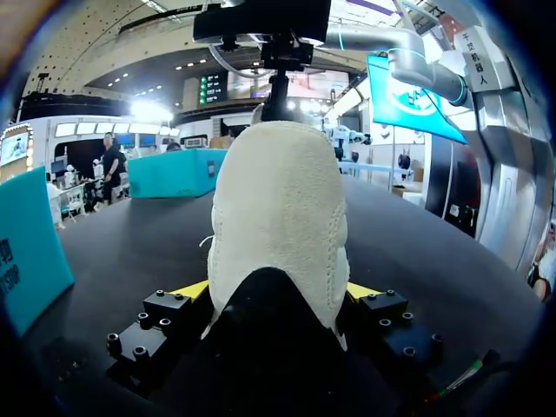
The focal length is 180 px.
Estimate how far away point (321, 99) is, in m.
4.994
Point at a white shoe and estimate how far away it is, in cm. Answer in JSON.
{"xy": [279, 208], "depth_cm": 7.8}
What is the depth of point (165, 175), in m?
0.475
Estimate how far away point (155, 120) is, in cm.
466.8
